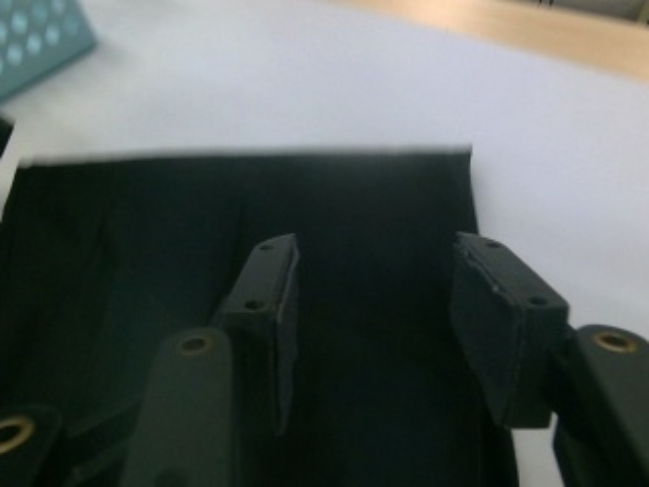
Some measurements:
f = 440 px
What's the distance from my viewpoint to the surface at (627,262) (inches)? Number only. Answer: 7.0
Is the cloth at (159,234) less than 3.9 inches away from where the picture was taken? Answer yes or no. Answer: No
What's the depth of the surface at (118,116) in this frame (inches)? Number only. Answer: 11.3
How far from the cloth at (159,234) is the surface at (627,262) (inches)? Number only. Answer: 8.2
